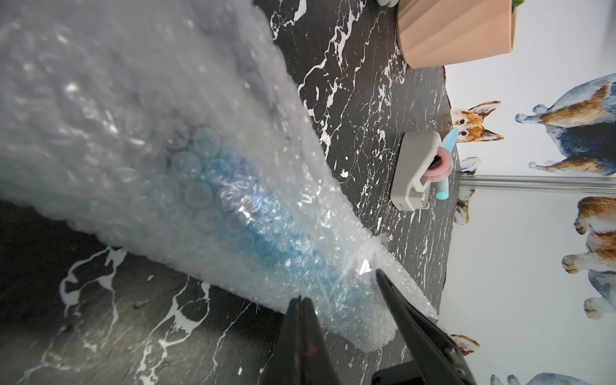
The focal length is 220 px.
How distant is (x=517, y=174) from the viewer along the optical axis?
68.7 cm

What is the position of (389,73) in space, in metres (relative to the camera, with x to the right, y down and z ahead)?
(0.124, -0.149, 0.299)

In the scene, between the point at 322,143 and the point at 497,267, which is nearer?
the point at 322,143

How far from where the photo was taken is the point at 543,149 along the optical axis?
58.9 cm

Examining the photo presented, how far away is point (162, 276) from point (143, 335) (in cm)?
2.9

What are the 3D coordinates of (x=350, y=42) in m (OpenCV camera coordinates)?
(0.053, -0.145, 0.229)

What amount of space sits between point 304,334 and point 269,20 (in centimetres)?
18.3

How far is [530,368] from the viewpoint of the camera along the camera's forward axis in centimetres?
51.0

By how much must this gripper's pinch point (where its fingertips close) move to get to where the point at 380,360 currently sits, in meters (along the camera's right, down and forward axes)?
(0.126, 0.203, 0.242)

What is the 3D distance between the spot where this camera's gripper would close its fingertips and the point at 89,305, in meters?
0.095

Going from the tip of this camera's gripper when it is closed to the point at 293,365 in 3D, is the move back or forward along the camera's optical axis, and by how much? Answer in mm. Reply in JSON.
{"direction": "back", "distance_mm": 34}

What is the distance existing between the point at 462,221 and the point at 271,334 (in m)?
0.823

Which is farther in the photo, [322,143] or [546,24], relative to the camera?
[546,24]

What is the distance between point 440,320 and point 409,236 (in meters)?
0.446

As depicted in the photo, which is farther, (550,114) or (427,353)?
(550,114)

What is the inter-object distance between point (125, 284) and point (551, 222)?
95.1cm

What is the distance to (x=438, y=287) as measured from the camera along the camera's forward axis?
591mm

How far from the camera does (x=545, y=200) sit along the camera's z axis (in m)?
0.645

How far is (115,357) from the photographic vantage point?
0.105 meters

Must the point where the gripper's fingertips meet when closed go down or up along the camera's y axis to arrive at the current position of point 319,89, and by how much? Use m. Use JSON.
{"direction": "up", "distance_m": 0.137}

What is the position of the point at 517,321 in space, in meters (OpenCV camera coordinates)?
(0.565, 0.324, 0.558)

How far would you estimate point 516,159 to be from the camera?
64.7 centimetres

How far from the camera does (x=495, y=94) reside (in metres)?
0.531

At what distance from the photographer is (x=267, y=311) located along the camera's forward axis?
0.559ft

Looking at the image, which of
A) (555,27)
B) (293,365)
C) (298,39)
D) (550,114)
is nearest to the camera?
(293,365)

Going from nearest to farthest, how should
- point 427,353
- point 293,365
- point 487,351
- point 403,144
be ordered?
1. point 293,365
2. point 427,353
3. point 403,144
4. point 487,351

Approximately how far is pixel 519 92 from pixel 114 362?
0.784 m
